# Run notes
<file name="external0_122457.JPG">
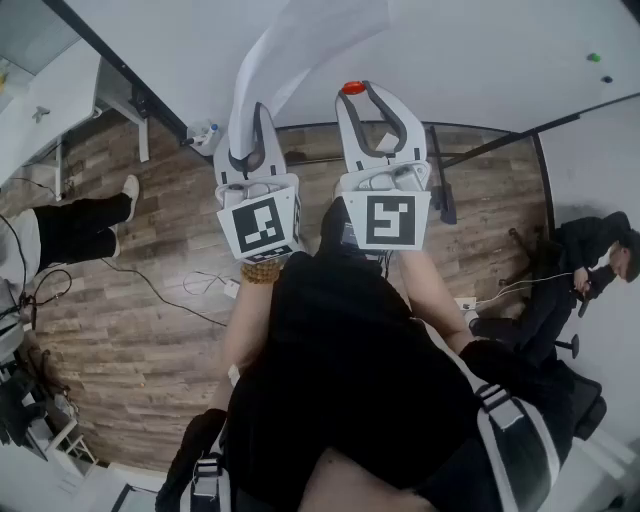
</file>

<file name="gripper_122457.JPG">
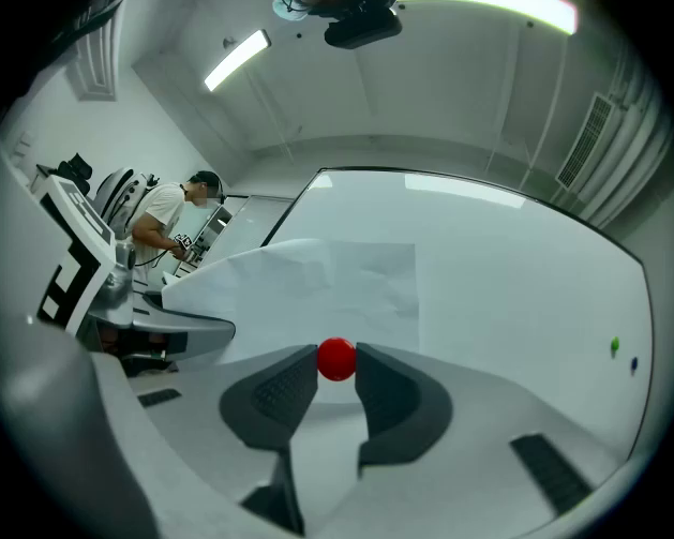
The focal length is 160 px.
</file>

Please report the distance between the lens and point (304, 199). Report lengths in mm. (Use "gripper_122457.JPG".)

436 mm

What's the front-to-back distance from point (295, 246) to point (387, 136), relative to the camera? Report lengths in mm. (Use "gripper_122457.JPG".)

1372 mm

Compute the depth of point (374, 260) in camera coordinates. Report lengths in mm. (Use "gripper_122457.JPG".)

268 mm

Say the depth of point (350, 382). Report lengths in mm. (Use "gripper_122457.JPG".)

209 mm

